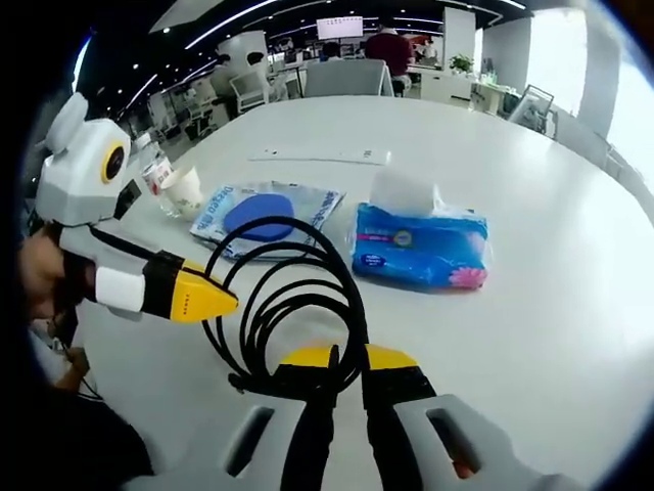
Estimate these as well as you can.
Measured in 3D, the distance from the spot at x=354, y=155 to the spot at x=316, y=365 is fifteen inches.
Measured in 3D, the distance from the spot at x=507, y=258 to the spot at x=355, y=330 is eight inches.
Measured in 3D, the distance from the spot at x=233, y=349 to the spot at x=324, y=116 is twenty-five inches.
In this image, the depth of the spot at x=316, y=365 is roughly three inches.
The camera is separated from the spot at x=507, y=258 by eight inches.
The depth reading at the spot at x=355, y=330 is five inches.
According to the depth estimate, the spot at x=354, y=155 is fifteen inches from the camera.
